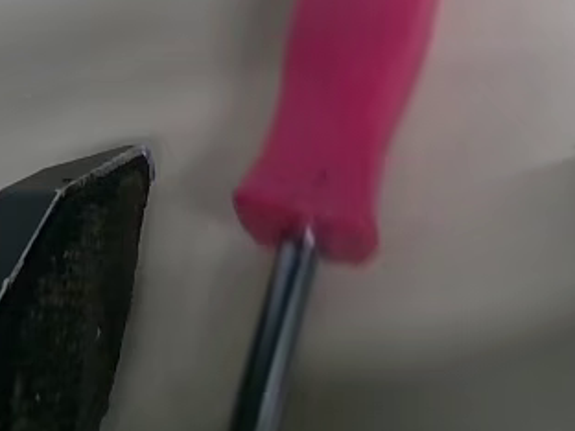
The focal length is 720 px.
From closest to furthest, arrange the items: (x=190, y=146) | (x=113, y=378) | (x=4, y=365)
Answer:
(x=4, y=365), (x=113, y=378), (x=190, y=146)

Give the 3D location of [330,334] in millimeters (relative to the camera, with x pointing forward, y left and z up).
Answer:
(91, -5, -14)

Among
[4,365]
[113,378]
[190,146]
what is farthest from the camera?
[190,146]

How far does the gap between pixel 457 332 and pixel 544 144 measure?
0.100ft

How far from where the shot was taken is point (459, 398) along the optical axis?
88 millimetres

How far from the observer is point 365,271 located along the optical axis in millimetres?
94

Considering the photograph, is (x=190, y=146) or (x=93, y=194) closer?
(x=93, y=194)

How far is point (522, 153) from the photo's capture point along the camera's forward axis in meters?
0.100

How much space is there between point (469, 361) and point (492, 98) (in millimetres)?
38

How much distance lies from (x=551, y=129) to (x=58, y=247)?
6.9 cm

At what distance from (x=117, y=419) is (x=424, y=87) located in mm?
61

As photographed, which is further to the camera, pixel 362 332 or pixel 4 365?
pixel 362 332

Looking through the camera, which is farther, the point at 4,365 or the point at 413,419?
the point at 413,419

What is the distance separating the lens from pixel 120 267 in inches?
3.41

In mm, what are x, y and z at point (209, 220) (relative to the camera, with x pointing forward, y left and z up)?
(100, 11, 0)

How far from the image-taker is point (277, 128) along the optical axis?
0.087 meters

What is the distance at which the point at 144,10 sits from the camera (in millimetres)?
112

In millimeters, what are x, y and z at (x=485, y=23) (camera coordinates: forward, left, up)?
(107, -31, 30)

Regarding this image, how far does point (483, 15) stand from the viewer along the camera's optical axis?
10.8 centimetres

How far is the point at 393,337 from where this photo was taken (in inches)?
3.57

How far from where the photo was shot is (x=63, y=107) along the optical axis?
0.108 metres
